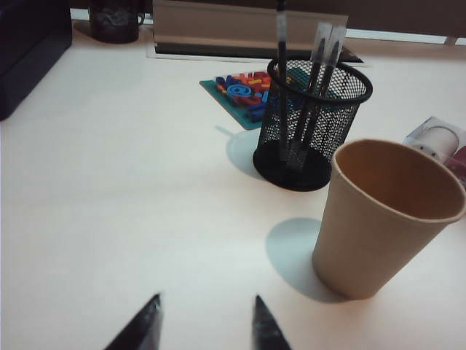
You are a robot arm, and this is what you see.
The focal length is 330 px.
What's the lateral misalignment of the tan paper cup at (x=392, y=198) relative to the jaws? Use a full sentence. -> The lateral shift required before the jaws line up with the tan paper cup at (x=392, y=198) is 0.117 metres to the right.
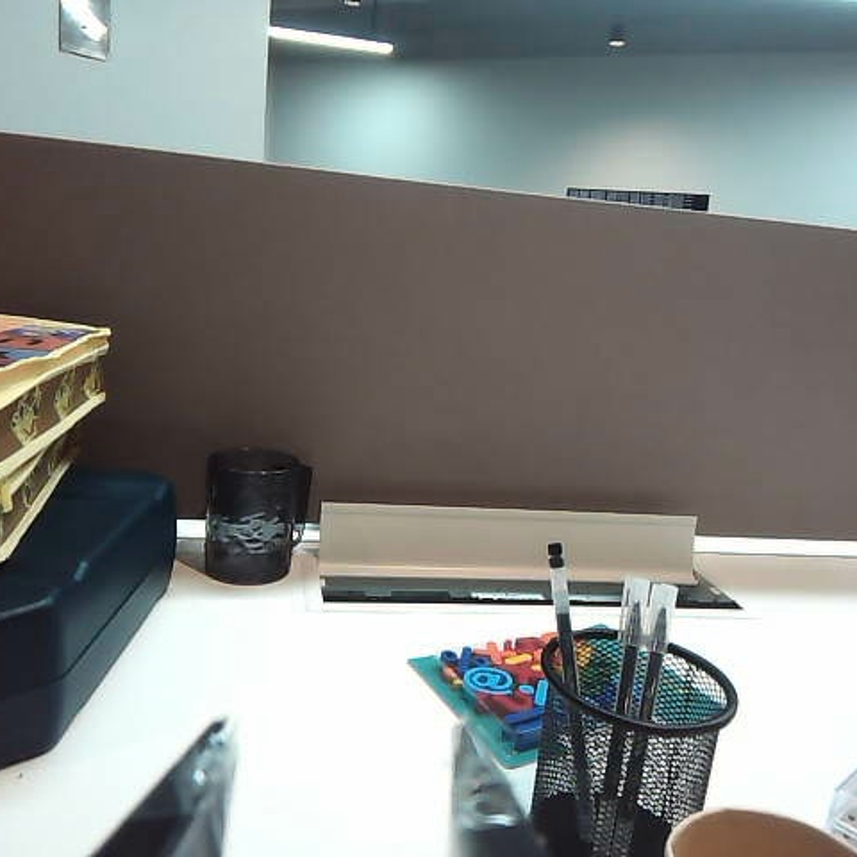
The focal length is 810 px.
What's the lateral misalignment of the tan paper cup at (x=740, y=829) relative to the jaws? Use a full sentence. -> The lateral shift required before the jaws line up with the tan paper cup at (x=740, y=829) is 0.125 metres to the right.
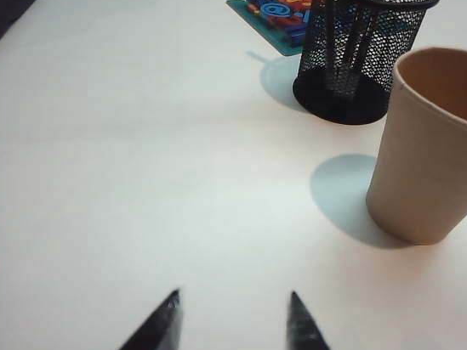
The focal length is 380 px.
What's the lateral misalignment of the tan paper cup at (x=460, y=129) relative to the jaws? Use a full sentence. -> The lateral shift required before the jaws line up with the tan paper cup at (x=460, y=129) is 0.087 metres to the right.
